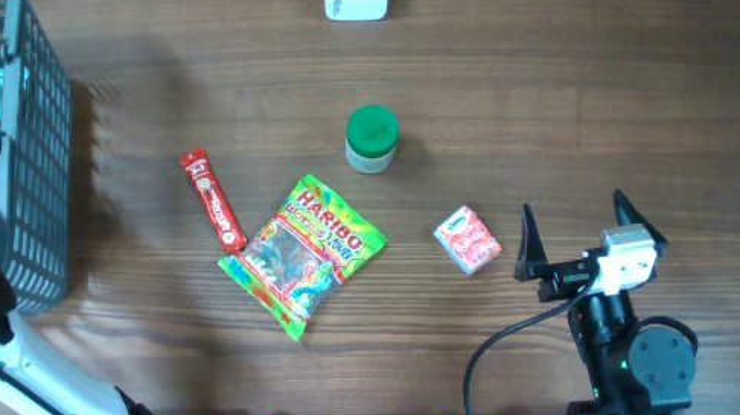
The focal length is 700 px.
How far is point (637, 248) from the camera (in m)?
0.712
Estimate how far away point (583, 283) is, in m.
0.677
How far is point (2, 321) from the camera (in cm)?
52.7
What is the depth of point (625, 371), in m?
0.596
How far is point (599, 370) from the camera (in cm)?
66.3
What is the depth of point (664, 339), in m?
0.592
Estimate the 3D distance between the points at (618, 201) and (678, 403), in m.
0.231
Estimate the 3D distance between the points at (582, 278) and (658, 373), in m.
0.120
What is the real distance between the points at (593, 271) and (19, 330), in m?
0.521
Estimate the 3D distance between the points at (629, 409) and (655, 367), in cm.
5.5
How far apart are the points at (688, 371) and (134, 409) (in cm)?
52.6
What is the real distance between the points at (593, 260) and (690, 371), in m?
0.137
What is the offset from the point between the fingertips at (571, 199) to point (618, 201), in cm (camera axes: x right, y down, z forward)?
4.8, 0.2, -0.4
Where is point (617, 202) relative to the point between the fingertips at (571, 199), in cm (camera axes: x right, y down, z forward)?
4.9, 0.3, 0.0
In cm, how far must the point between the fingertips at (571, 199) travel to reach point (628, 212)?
5.7
